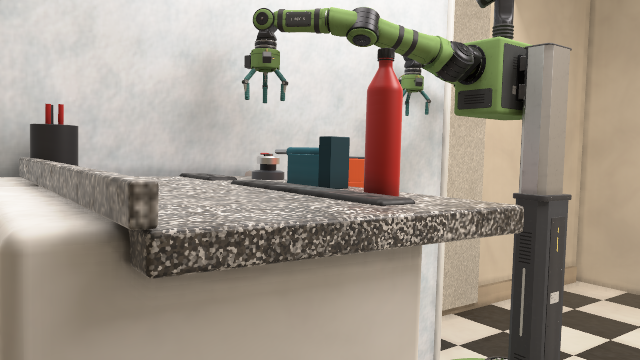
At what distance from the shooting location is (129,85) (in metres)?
1.41

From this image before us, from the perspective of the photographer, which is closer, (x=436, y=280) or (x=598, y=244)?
(x=436, y=280)

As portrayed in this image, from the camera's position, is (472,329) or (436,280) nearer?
(436,280)

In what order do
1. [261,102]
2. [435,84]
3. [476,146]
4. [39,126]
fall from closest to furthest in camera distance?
1. [39,126]
2. [261,102]
3. [435,84]
4. [476,146]

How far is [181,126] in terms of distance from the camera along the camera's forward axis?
1.50 m

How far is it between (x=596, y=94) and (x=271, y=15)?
3.43 meters

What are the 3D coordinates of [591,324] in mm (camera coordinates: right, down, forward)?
(1624, 864, 3039)

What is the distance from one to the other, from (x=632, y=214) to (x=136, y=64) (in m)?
3.72

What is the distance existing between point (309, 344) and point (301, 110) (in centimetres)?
114.8

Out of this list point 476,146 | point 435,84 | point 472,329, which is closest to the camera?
point 435,84

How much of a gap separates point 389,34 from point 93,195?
3.309ft

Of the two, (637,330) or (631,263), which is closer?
(637,330)

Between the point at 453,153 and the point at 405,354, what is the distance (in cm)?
235.4

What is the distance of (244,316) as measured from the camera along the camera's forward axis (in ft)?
2.10

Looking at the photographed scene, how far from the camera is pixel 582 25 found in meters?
3.94

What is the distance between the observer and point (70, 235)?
20.55 inches

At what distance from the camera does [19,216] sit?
1.910ft

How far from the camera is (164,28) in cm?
145.7

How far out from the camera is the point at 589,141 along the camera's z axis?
4.01m

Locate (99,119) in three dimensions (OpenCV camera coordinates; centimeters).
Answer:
(-59.4, -16.3, 136.8)

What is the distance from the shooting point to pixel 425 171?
7.021 feet

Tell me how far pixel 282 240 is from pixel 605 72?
13.442 ft

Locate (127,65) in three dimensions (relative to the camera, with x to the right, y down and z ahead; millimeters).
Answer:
(-532, -316, 1403)
